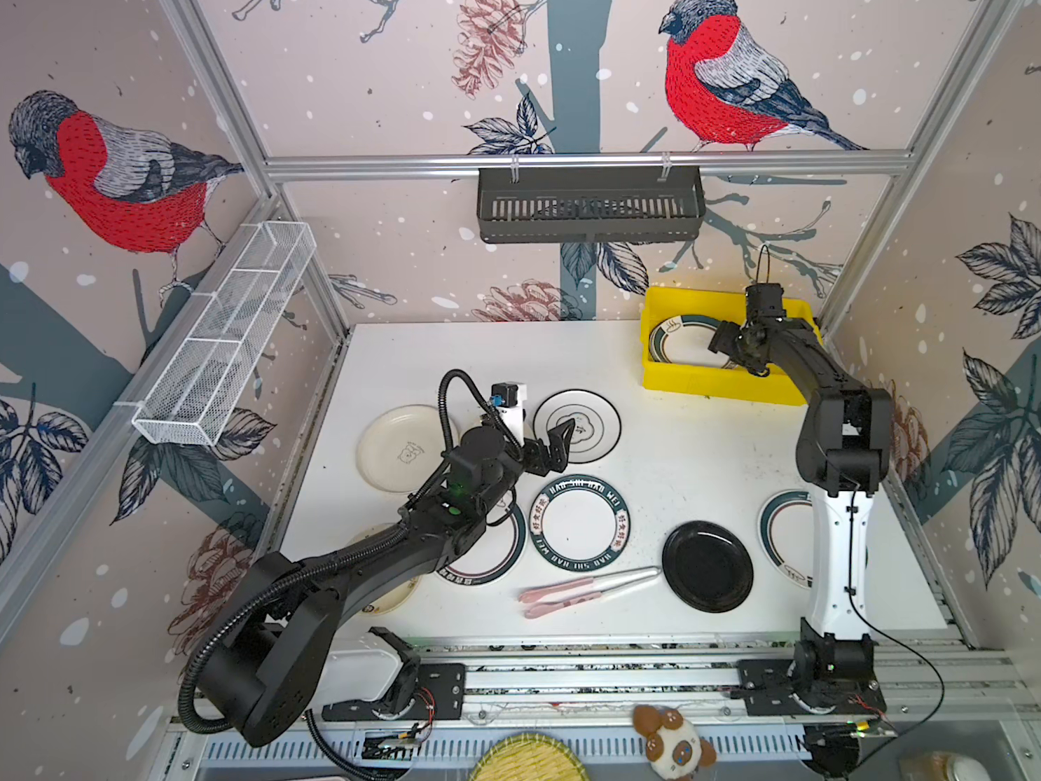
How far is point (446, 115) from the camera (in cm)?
92.4
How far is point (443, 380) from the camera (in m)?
0.62
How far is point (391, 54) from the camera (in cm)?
85.6
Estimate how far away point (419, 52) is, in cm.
85.1
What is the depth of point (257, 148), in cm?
92.6
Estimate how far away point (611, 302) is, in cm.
125.4
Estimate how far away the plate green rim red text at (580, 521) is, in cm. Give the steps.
Edges: (529, 521), (632, 521)
Actual span ≈ 18.5 cm
Span in the image = 632 − 529 = 103 px
Focal length ≈ 510 px
Depth = focal length × actual span ÷ span in the image = 510 × 18.5 ÷ 103 = 91.6 cm
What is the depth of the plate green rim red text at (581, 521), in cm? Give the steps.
Edges: (581, 473), (581, 569)
Actual span ≈ 17.4 cm
Span in the image = 569 − 473 = 96 px
Depth = focal length × actual span ÷ span in the image = 510 × 17.4 ÷ 96 = 92.4 cm
